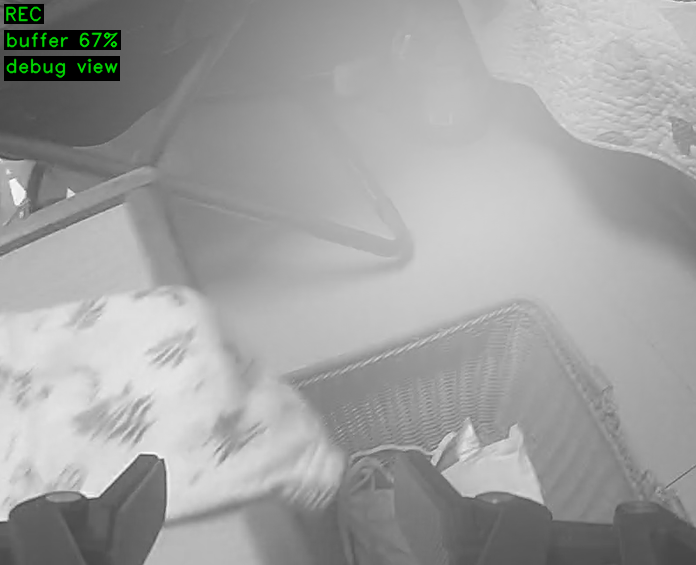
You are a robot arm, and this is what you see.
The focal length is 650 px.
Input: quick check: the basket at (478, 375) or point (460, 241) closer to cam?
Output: Pretty sure it's the basket at (478, 375).
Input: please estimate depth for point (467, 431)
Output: Roughly 28 in.
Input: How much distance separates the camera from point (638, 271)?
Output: Approximately 35 in.
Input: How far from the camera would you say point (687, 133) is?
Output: Estimated at 25 in.
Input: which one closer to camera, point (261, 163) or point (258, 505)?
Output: Going with point (258, 505).
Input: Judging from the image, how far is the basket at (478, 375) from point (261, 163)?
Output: It comes to 24 in.
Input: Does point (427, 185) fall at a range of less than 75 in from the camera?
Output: Yes
